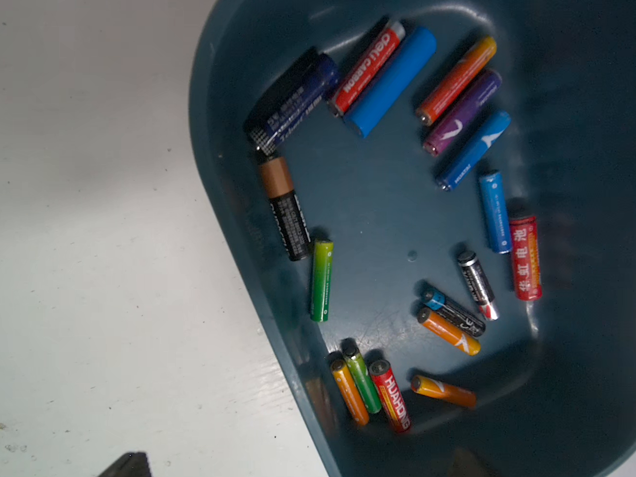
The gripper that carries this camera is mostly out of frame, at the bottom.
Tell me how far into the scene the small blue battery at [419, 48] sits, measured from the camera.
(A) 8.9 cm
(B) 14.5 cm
B
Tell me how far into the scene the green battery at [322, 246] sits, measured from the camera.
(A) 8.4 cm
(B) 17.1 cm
B
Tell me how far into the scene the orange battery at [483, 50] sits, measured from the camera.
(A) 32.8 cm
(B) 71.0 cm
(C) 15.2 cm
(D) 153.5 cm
C
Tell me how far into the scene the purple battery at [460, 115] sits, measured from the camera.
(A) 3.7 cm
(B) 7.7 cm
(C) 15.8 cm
C
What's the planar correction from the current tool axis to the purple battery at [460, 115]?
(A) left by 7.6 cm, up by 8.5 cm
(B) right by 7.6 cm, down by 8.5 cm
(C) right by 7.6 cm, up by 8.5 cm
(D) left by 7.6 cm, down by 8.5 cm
C
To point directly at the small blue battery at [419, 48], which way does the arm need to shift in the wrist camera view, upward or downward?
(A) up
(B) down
A
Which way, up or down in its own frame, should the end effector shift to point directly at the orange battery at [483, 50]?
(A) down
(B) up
B
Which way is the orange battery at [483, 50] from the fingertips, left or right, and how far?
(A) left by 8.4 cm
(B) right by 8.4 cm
B
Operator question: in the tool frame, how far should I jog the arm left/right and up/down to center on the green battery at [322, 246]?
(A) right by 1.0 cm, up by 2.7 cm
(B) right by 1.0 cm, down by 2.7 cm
A
